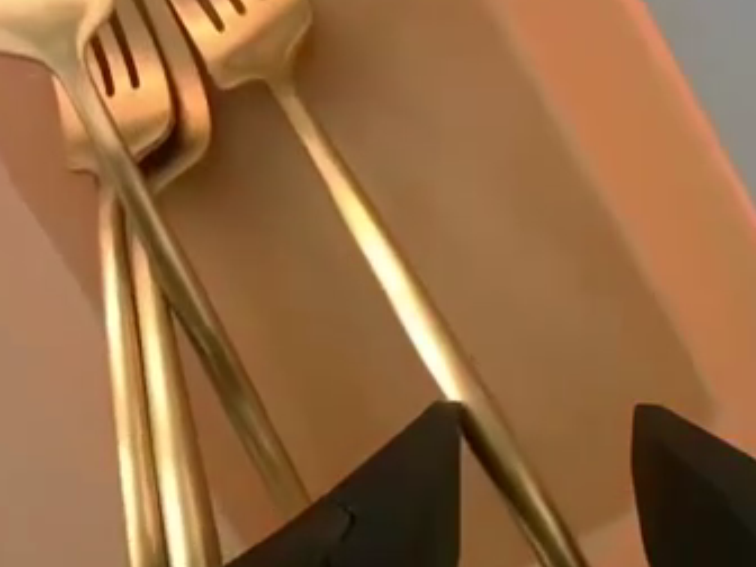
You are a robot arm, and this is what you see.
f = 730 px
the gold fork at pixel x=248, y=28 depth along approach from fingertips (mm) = 49
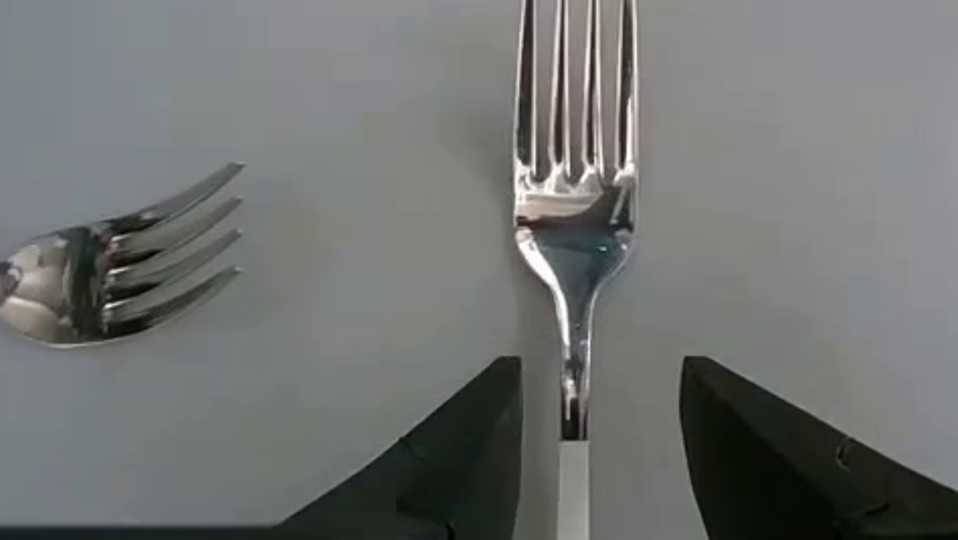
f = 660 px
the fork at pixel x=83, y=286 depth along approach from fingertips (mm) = 17
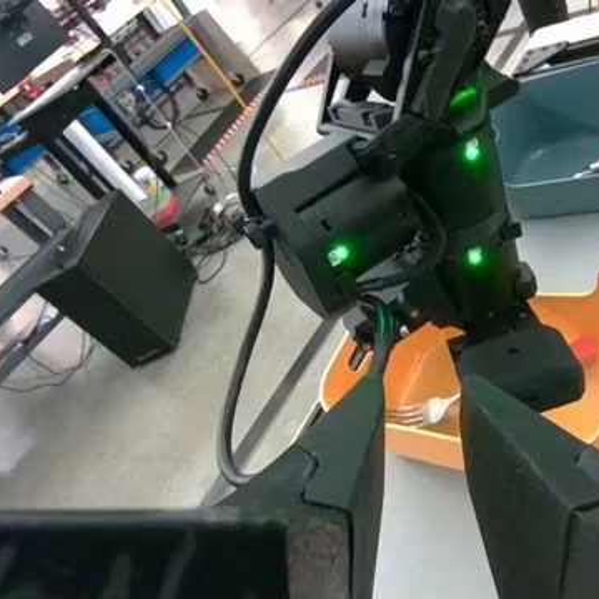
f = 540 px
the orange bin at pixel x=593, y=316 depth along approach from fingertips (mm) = 256
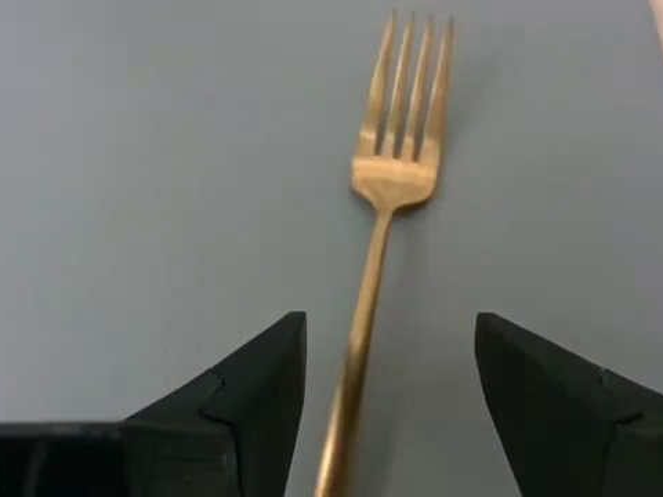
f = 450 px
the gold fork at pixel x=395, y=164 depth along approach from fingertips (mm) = 41
